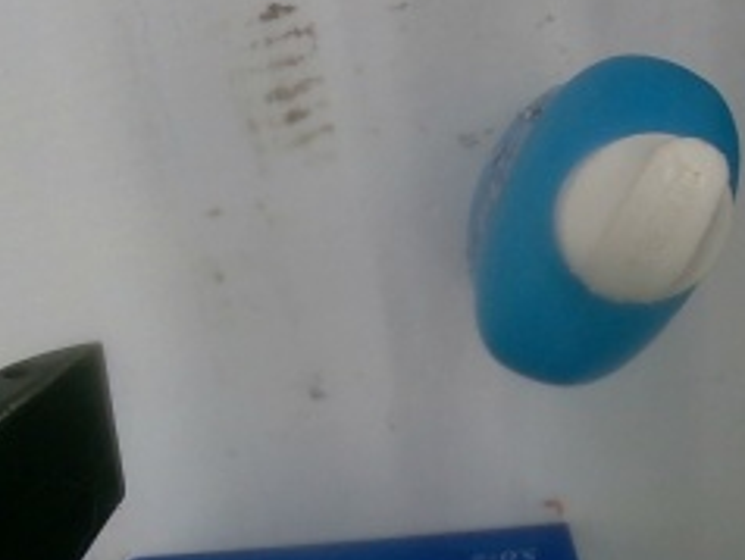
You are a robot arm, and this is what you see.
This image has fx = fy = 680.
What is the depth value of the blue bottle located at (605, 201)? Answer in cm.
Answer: Approximately 12.7 cm
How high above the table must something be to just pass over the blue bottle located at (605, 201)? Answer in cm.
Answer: Approximately 19.6 cm
